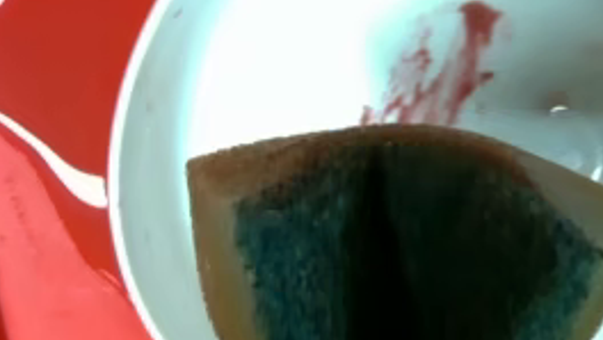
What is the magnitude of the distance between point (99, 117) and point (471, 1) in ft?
0.261

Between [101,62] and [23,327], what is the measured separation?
0.244 feet

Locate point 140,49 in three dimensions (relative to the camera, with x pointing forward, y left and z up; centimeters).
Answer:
(14.8, 3.0, 2.3)

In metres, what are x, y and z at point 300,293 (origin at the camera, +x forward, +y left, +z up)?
(0.078, 0.000, -0.013)

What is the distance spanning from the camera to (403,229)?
8.2 cm

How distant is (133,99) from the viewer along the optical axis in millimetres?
153

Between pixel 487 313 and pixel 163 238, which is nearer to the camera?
pixel 487 313

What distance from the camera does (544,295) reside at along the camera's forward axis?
7.9 centimetres

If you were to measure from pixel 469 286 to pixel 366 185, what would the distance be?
0.053 ft

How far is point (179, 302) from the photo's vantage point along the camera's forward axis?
17.2 cm

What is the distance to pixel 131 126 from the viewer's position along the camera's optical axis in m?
0.154

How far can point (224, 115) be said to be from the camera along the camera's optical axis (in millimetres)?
155

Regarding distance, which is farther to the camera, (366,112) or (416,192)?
(366,112)

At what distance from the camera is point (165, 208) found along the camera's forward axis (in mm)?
163

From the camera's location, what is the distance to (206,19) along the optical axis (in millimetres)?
145

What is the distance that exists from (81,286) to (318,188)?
0.378ft

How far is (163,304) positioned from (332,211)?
9.9 centimetres

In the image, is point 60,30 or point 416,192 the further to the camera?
point 60,30

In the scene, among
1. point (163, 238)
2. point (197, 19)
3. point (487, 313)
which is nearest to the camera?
point (487, 313)

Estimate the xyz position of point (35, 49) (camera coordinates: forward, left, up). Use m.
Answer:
(0.151, 0.050, 0.023)

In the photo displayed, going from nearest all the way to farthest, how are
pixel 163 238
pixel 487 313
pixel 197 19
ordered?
pixel 487 313 < pixel 197 19 < pixel 163 238

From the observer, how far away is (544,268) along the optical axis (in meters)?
0.080

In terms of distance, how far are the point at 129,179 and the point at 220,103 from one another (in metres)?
0.025
